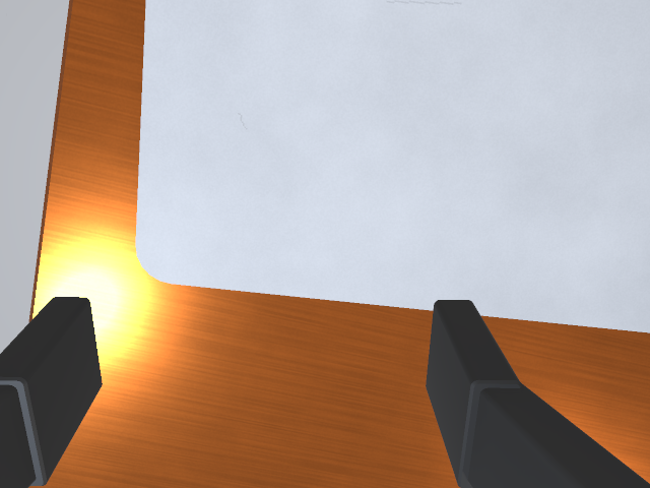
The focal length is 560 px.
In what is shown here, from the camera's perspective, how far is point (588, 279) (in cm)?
23.0

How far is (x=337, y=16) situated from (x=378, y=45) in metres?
0.017

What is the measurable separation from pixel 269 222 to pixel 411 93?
0.070m

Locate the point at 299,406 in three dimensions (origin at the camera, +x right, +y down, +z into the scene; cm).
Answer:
(-1.1, 6.8, 23.8)

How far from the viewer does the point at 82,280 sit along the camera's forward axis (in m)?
0.215

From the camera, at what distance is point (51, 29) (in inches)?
35.07

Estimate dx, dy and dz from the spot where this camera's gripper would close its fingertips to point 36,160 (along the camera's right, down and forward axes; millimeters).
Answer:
(-477, -167, 810)

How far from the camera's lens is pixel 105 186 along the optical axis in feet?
0.673

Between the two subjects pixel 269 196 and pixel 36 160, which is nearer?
pixel 269 196

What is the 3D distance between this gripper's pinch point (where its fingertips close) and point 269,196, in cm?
8.5

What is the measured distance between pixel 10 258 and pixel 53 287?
90.2 centimetres

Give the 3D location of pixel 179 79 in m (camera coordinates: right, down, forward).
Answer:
(-0.051, -0.057, 0.196)

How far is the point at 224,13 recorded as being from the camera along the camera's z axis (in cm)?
19.1

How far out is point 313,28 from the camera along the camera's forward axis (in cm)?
19.5

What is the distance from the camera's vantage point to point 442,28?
198 millimetres

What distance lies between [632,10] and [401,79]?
0.083 metres

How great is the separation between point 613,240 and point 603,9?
0.086 metres

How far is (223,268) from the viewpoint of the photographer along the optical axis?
217 mm

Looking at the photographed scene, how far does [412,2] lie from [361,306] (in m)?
0.113

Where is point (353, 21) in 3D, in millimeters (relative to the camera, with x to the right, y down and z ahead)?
(10, -76, 195)

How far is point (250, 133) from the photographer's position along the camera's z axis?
0.667ft
